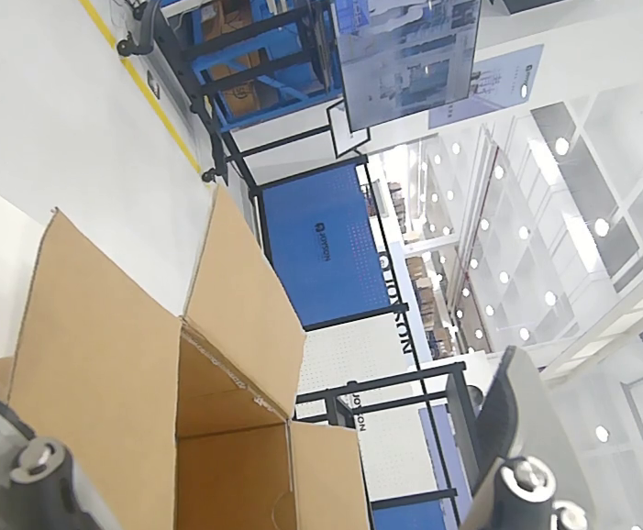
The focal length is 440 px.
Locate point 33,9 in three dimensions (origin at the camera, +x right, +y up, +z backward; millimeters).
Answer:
(-1029, 920, -1595)

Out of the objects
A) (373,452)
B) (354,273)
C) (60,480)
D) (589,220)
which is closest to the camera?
(60,480)

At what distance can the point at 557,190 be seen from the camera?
5214 mm

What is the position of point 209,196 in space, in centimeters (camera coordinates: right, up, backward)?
(-75.3, 45.6, -300.7)

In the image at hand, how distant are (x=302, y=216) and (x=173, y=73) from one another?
5.062 feet

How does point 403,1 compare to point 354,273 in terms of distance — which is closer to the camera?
point 403,1

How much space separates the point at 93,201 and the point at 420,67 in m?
2.096

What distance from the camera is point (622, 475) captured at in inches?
189.47

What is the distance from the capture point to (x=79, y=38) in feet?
6.141

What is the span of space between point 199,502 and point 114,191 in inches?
62.37

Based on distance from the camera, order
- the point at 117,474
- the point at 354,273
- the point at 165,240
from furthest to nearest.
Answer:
the point at 354,273 > the point at 165,240 > the point at 117,474

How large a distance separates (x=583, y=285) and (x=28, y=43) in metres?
5.465

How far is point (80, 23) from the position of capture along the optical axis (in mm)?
1919

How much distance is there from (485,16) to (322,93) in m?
1.422

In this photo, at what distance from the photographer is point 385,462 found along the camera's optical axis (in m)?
2.944

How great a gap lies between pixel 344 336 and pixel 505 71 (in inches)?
93.86

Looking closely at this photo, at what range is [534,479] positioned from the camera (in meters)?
0.075

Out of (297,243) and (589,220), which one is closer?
(297,243)

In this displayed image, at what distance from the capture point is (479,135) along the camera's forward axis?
5.183 meters

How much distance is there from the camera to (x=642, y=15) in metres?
3.402

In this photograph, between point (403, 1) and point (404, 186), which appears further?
point (404, 186)

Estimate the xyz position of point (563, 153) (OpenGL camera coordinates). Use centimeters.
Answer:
(268.6, 122.5, -521.6)

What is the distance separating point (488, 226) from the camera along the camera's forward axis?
590.9 cm
